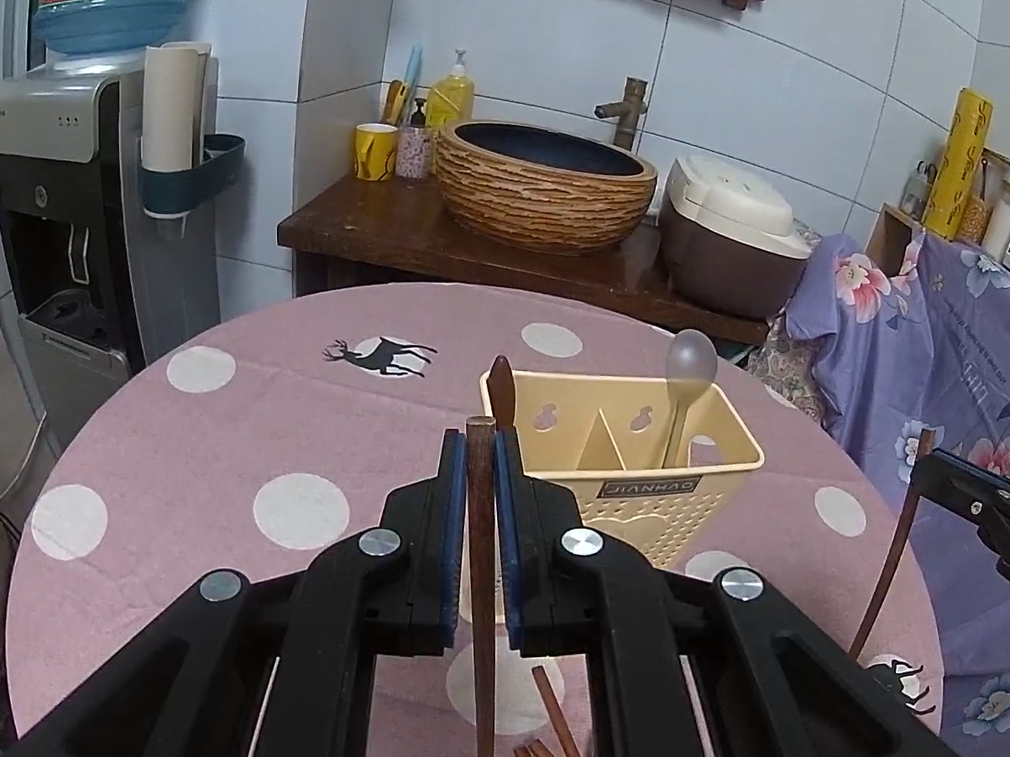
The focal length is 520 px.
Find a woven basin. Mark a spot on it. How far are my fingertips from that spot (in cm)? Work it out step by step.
Where the fingertips would meet: at (479, 446), depth ≈ 13.1 cm
Woven basin: at (523, 186), depth ≈ 71.4 cm
Ahead = object depth − fingertip depth = 71.4 − 13.1 = 58.3 cm
Right of the fingertips ≈ 6.1 cm
Down from the fingertips ≈ -21.3 cm
Total distance = √(ahead² + right² + down²) = √(58.3² + 6.1² + (-21.3)²) = 62.4 cm
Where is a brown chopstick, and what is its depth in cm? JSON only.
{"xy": [537, 747], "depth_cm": 20.3}
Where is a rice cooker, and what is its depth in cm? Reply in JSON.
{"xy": [733, 251], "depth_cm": 65.2}
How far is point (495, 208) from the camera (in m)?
0.75
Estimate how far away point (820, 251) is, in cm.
74.3
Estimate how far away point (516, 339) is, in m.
0.58
